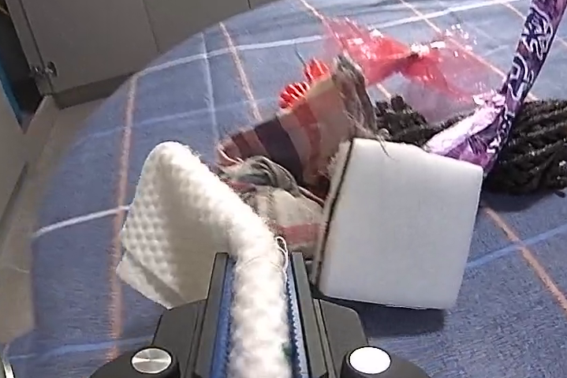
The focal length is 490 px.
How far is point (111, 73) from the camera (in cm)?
185.4
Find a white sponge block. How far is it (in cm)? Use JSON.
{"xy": [401, 234], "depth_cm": 16.4}
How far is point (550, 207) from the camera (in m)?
0.209
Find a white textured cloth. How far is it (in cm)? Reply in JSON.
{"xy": [200, 230], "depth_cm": 13.9}
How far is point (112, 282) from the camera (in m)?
0.212
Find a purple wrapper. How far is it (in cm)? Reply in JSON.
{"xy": [531, 72], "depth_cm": 21.3}
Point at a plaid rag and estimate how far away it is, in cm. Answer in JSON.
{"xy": [311, 136], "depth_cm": 22.0}
